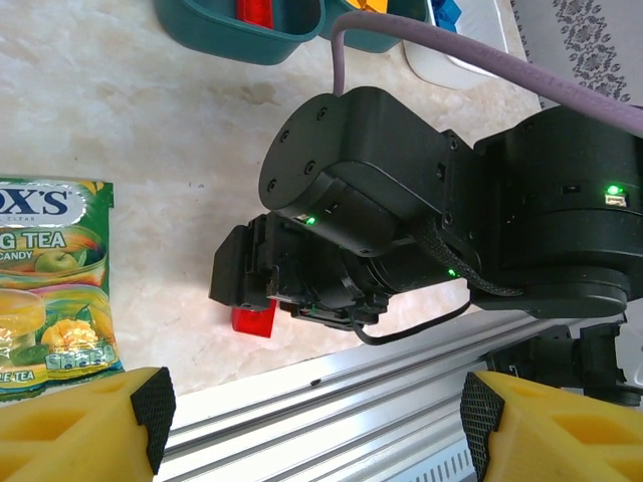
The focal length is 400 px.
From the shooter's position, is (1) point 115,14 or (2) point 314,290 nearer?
(2) point 314,290

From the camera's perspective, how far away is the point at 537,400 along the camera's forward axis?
0.073 meters

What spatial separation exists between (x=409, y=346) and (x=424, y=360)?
0.028m

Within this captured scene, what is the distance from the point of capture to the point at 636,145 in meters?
0.150

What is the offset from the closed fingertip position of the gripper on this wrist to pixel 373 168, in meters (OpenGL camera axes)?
(0.020, 0.062, -0.048)

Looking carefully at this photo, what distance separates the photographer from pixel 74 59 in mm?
325

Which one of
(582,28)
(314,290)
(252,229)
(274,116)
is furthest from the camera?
(582,28)

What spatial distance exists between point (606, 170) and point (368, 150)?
0.296 feet

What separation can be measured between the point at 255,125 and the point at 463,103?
0.366 meters

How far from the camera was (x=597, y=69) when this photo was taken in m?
0.727

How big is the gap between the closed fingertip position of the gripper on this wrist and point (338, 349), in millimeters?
309

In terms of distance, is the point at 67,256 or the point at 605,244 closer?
the point at 605,244

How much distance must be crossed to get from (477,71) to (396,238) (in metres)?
0.448

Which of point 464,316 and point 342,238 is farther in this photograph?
point 464,316

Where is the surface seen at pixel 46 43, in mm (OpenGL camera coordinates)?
(-218, 163, -317)

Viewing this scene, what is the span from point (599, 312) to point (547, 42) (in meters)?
0.855

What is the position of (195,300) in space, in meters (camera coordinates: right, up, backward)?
(-0.101, -0.048, -0.334)

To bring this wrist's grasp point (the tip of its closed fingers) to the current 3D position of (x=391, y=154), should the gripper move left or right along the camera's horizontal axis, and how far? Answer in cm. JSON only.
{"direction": "right", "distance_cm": 2.8}

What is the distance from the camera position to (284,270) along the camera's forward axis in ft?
0.821

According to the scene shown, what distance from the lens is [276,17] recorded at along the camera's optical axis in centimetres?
44.3

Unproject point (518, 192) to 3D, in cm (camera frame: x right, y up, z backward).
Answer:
(8.6, 2.2, -16.5)

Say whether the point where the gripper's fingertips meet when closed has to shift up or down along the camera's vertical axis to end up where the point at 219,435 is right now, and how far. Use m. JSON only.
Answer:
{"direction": "down", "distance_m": 0.122}

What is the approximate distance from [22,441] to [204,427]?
11.28 inches

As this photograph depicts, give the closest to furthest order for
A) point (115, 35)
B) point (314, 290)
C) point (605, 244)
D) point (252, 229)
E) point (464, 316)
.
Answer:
point (605, 244) < point (314, 290) < point (252, 229) < point (115, 35) < point (464, 316)

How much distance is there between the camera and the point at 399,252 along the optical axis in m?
0.207

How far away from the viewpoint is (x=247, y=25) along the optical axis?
34.3 cm

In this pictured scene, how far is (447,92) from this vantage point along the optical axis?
0.589 m
